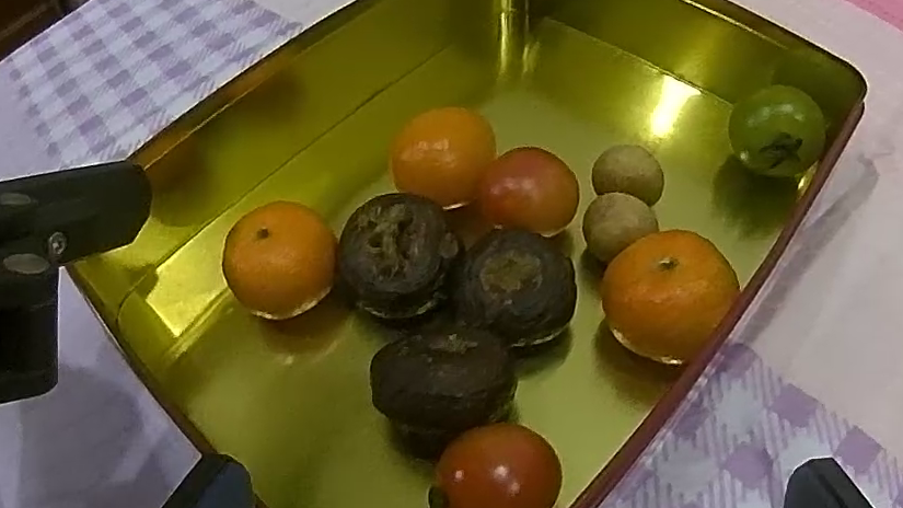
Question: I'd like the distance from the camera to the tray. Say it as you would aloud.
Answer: Eleven inches.

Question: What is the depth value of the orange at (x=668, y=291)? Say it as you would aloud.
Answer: Seven inches.

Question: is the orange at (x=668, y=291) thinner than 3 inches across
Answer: Yep.

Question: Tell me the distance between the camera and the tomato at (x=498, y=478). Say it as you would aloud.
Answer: Six inches.

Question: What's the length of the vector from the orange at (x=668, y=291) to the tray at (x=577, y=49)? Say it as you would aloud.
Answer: Six inches.

